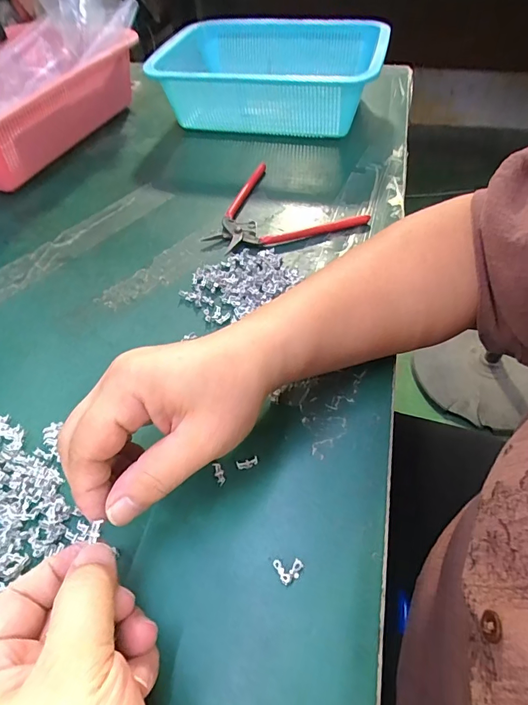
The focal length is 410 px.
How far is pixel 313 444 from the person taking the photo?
25.6cm

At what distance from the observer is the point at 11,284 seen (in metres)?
0.367

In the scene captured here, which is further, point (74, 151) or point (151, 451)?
point (74, 151)

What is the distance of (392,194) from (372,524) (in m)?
0.327

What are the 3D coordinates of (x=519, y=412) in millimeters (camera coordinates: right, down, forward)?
(624, 146, 1013)

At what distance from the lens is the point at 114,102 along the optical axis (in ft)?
1.769

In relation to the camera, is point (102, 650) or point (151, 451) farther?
point (151, 451)

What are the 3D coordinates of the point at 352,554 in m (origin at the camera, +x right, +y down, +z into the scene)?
(0.046, 0.105, 0.216)

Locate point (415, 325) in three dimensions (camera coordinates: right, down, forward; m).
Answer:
(0.095, -0.017, 0.259)

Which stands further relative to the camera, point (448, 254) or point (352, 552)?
point (448, 254)

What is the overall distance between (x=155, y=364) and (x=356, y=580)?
5.79 inches

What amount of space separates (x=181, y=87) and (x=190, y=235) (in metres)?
0.201

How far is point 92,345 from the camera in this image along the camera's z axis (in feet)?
1.054

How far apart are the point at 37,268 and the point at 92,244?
0.176ft

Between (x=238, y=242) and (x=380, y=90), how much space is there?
1.120ft

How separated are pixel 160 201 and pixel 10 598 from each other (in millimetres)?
362

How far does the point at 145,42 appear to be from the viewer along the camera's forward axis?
151.0 centimetres

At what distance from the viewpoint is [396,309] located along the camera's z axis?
249 millimetres

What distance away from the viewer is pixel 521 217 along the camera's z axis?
0.246m

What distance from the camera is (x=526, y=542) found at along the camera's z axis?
0.187m

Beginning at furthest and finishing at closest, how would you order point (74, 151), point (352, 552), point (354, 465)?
point (74, 151) > point (354, 465) > point (352, 552)

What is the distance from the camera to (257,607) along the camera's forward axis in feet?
0.670

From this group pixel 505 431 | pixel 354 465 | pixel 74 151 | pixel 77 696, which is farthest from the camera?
pixel 505 431
